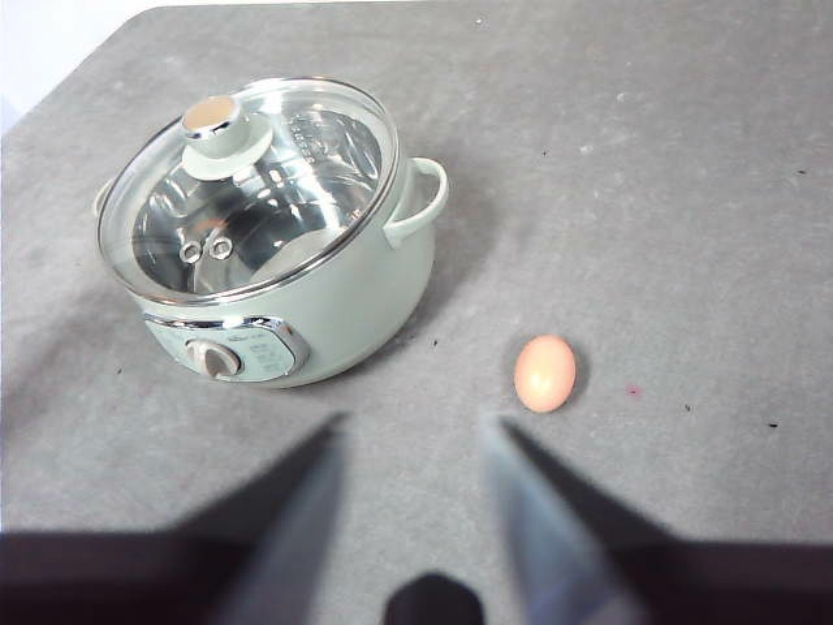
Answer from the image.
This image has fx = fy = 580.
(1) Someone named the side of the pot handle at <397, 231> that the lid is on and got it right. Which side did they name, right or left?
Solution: left
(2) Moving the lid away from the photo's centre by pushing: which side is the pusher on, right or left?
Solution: right
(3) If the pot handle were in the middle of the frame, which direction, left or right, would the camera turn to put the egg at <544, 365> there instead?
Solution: right
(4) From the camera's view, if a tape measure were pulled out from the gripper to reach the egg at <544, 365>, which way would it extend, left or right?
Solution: right
